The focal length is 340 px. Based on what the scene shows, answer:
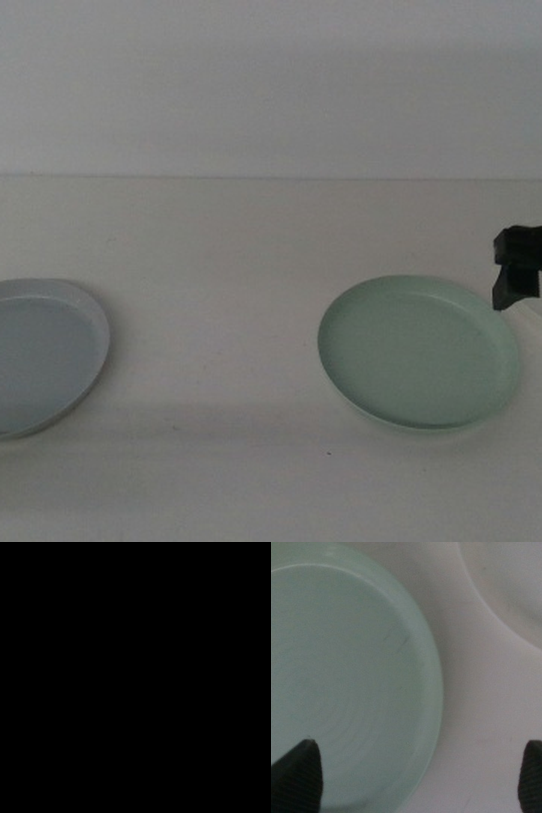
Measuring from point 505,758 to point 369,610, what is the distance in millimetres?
122

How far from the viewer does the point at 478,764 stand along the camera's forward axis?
0.673 ft

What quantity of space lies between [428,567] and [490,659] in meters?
0.068

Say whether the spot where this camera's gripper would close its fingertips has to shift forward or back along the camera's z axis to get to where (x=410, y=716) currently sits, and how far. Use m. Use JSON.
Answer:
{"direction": "forward", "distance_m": 0.089}

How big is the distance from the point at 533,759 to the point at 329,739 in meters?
0.139

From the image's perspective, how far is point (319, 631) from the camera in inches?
8.57

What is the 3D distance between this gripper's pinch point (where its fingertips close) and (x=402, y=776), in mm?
92

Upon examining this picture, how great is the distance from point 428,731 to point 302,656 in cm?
9.3

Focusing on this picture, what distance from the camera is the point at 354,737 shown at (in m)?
0.212

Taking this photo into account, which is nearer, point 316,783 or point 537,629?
point 316,783

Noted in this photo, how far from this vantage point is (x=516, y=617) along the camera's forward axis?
0.202m

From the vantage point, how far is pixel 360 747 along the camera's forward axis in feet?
0.693

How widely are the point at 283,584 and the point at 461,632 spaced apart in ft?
0.393

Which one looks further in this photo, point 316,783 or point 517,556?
point 517,556

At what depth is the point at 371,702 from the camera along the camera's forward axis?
8.30 inches

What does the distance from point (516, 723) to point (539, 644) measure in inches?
1.89

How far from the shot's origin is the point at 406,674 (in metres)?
0.210

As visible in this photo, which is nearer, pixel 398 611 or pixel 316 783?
pixel 316 783

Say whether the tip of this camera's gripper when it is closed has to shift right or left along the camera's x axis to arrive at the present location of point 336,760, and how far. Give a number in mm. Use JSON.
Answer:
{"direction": "left", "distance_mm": 48}

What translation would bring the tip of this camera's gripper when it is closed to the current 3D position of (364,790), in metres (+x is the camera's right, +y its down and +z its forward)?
(-0.030, 0.038, 0.092)

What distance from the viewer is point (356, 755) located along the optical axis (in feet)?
0.694

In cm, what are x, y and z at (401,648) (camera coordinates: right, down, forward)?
(-0.3, -1.8, 21.1)

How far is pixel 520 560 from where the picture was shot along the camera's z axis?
0.201 meters

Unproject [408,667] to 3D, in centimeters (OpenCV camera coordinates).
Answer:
(0.1, -0.6, 21.0)

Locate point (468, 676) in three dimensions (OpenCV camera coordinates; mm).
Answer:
(37, -1, 206)
